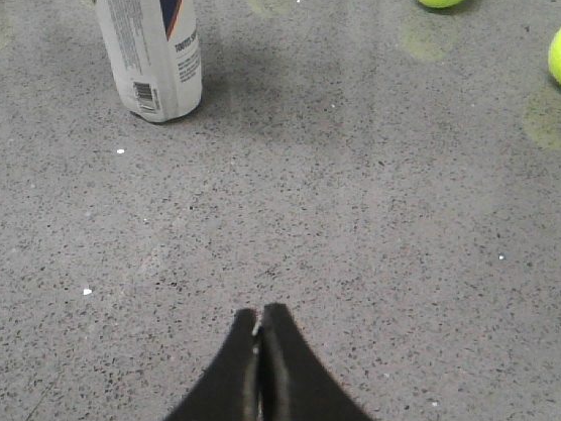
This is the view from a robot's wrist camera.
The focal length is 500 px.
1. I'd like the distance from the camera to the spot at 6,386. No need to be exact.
28 cm
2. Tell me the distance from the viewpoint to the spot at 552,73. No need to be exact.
45 cm
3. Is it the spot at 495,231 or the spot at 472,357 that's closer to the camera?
The spot at 472,357
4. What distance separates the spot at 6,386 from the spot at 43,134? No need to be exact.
22 cm
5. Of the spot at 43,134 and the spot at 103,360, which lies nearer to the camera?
The spot at 103,360
